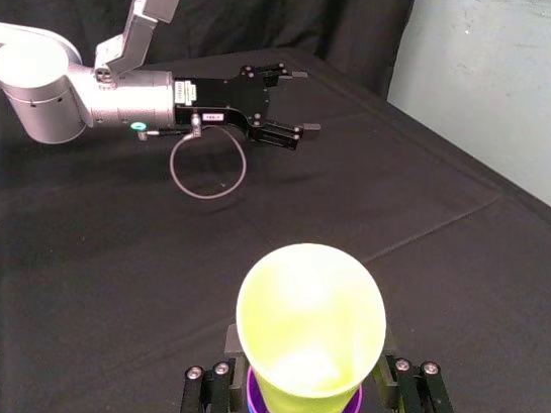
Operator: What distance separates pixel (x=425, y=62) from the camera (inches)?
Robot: approx. 37.2 inches
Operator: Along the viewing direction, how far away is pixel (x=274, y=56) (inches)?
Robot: approx. 33.3 inches
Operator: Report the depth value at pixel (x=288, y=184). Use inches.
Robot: approx. 20.1 inches
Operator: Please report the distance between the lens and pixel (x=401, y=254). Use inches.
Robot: approx. 16.7 inches
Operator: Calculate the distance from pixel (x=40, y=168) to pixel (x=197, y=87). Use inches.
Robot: approx. 10.0 inches
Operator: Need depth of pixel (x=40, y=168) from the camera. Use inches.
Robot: approx. 20.1 inches
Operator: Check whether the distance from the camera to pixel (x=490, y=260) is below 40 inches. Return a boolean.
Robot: true
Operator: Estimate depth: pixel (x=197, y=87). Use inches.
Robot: approx. 16.1 inches
